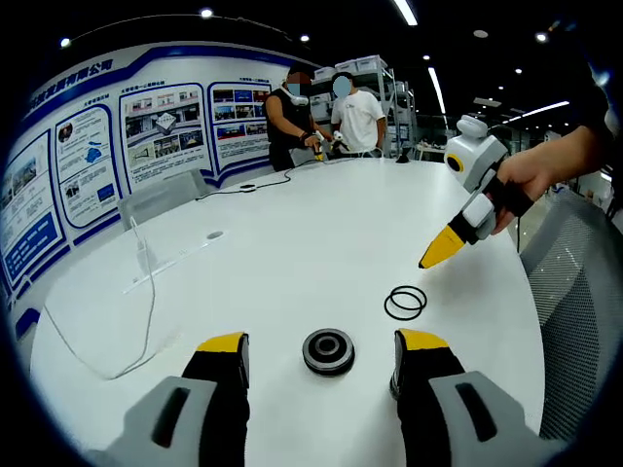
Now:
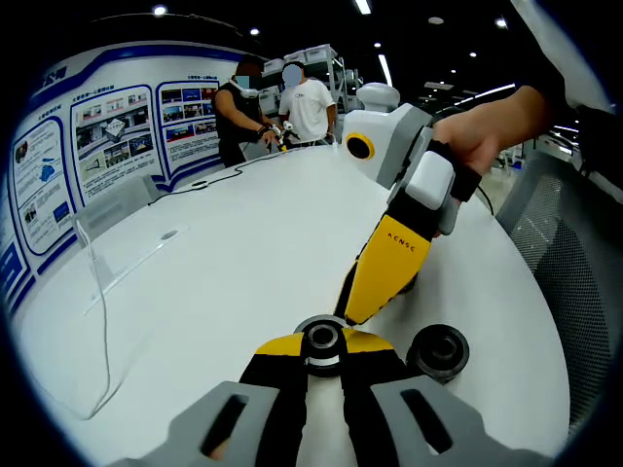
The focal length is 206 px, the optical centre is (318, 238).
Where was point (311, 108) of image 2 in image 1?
[361, 119]
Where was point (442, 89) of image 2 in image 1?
[491, 105]
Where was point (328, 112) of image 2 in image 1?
[378, 124]
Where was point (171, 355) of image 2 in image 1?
[207, 339]
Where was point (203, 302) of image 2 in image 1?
[242, 300]
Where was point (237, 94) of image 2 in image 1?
[286, 101]
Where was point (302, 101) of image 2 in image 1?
[352, 112]
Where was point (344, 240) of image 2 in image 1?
[371, 263]
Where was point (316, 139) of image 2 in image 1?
[365, 151]
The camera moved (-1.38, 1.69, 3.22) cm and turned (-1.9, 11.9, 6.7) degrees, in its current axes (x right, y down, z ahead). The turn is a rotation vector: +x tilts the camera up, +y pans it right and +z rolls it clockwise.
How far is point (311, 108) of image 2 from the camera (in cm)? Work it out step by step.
In image 1: (361, 119)
Lens distortion: too large to triangulate
Depth by eye ≈ 159.7 cm
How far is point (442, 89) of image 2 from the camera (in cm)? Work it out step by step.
In image 1: (491, 105)
Lens distortion: too large to triangulate
Depth by eye ≈ 402.8 cm
